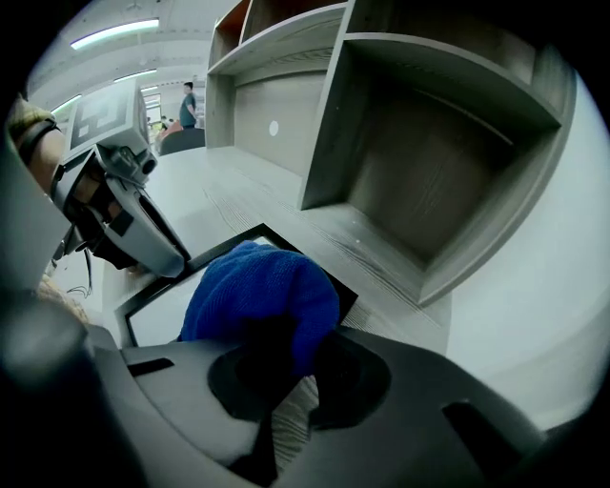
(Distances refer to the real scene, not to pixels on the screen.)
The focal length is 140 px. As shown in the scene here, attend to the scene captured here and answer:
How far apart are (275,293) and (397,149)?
0.995 ft

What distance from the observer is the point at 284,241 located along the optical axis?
7.10 inches

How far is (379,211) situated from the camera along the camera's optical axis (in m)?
0.286

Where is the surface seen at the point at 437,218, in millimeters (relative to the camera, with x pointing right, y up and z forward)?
(246, 49, 207)

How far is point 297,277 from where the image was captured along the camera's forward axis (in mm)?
88

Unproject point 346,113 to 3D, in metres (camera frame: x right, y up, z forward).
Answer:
(0.064, 0.201, 0.170)

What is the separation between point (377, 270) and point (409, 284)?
0.058 meters

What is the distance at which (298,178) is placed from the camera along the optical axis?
1.243ft

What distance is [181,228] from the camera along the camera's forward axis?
0.583ft

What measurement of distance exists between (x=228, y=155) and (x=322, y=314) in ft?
2.014

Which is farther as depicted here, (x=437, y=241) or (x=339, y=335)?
(x=437, y=241)

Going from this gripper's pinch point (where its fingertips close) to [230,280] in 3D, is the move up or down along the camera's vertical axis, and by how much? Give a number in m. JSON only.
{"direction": "up", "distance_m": 0.032}

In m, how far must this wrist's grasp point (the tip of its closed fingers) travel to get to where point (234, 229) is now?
0.151

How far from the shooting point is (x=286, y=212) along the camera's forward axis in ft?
0.811

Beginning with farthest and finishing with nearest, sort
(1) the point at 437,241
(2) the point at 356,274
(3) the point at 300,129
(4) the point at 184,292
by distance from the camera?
(3) the point at 300,129 > (1) the point at 437,241 > (2) the point at 356,274 > (4) the point at 184,292

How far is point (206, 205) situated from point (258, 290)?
0.751 feet

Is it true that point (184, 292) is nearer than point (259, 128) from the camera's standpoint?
Yes

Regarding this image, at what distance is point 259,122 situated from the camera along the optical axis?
414 millimetres

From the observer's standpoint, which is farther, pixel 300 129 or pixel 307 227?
pixel 300 129

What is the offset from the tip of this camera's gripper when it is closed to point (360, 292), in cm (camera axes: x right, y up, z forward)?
(7.5, -0.4, 5.8)

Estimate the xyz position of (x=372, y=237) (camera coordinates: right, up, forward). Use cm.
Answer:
(12.1, 1.4, 24.5)

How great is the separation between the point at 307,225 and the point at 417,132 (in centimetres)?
25.5

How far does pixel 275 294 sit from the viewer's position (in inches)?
3.24

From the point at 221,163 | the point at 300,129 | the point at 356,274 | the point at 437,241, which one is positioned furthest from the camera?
the point at 221,163

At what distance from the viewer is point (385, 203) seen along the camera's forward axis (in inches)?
10.65

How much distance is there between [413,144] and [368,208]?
0.157 m

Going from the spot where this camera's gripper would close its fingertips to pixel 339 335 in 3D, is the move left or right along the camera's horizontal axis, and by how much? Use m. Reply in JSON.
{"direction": "right", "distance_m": 0.028}
